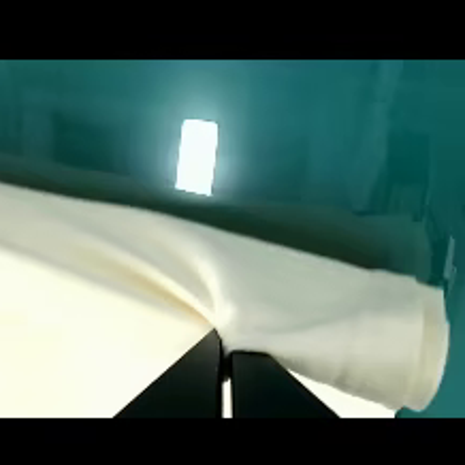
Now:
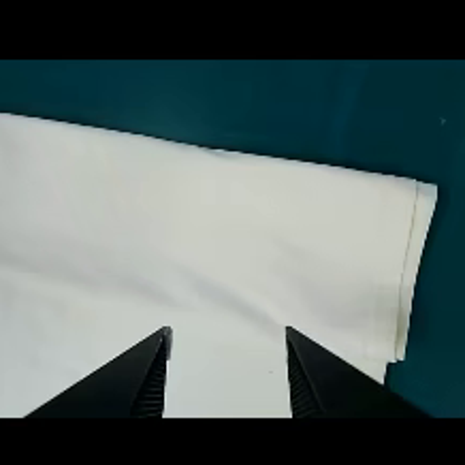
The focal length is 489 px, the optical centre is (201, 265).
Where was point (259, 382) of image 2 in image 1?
out of view
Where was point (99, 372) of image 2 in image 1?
on the gripper
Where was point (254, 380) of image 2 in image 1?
out of view
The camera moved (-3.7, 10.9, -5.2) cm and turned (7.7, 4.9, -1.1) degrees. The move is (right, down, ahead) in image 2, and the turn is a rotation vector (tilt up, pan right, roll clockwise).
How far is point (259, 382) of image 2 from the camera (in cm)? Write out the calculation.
Same point in image 1: out of view, so can't triangulate
Estimated depth ≈ 37.7 cm
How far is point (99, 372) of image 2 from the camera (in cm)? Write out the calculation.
Same point in image 1: it moves with the camera, so can't triangulate
Estimated depth ≈ 12.9 cm
